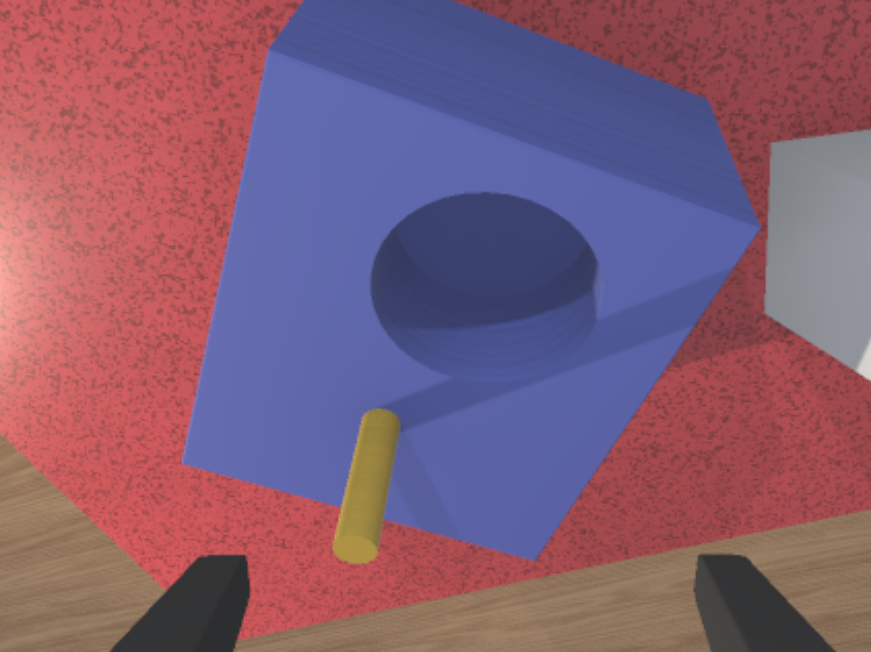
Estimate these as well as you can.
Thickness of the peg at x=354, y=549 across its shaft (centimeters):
0.9 cm
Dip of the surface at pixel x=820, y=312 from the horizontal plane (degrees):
59 degrees
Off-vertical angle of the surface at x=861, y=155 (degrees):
0 degrees
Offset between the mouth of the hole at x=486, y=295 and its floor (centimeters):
3.3 cm
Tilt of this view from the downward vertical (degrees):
38 degrees
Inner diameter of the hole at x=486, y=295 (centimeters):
4.8 cm
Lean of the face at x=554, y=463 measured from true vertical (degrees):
90 degrees
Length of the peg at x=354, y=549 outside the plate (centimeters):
3.6 cm
